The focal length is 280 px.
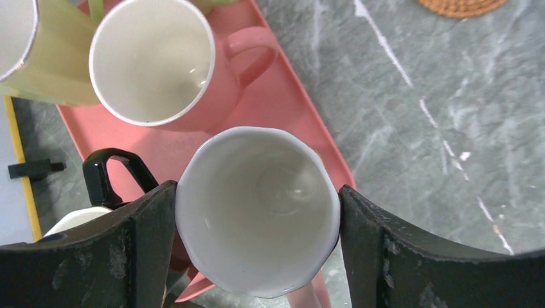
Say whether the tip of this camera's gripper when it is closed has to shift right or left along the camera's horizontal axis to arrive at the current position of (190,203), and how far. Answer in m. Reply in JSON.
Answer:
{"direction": "left", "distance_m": 0.035}

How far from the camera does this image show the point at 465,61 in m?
0.244

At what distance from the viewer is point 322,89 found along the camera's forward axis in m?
0.258

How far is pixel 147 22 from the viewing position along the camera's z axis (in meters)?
0.183

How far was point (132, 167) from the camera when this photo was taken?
7.91 inches

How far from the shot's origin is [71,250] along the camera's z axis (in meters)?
0.064

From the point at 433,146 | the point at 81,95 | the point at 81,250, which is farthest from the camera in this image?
the point at 433,146

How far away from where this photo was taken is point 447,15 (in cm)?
24.3

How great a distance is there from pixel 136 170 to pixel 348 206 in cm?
15.7

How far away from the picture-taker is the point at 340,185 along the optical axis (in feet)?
0.820

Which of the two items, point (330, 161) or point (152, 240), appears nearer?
point (152, 240)

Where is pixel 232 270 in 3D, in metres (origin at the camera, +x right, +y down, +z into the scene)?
(-0.019, 0.057, 0.138)

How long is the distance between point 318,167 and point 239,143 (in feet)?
0.137

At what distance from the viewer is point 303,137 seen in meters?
0.256

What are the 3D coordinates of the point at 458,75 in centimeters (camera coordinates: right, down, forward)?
(16.6, -7.2, 24.4)

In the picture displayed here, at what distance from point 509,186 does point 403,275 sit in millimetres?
238

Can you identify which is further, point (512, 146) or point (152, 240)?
point (512, 146)

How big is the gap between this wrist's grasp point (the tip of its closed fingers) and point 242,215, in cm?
2.9

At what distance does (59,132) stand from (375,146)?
321 millimetres

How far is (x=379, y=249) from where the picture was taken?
90 mm

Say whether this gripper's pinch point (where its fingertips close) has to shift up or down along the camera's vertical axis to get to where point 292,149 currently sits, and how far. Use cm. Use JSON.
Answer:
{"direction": "up", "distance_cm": 2.1}

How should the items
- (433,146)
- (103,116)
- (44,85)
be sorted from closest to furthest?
(44,85), (433,146), (103,116)

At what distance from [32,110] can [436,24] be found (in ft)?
1.351

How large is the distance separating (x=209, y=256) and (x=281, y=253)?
3.8cm

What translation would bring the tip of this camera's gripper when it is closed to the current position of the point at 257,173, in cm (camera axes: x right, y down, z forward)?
(-0.3, -0.6, 2.9)

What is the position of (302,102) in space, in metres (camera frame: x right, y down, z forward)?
(0.028, -0.049, 0.256)

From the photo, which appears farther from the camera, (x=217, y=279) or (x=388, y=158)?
(x=388, y=158)
